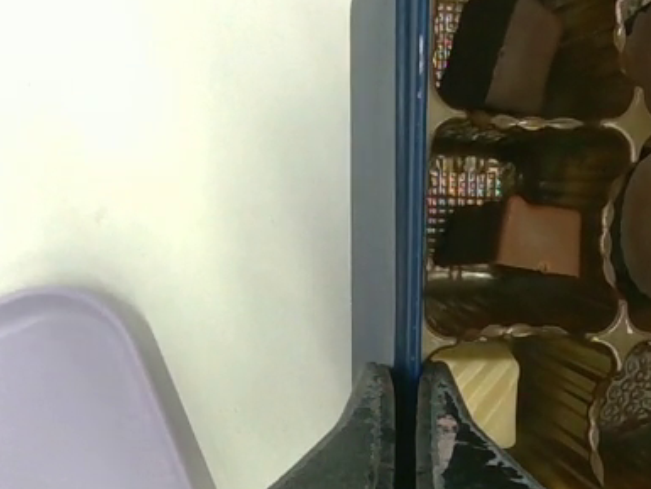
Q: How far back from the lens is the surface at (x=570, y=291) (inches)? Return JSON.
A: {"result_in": 6.5}
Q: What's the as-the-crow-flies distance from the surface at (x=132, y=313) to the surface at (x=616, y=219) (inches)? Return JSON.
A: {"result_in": 7.3}
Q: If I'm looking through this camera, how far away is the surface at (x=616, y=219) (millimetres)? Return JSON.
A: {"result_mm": 163}
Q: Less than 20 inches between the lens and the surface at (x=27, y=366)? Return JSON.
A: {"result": true}
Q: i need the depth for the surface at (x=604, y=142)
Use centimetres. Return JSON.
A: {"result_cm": 15.9}
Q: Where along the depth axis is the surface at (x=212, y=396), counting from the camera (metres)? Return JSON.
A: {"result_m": 0.273}
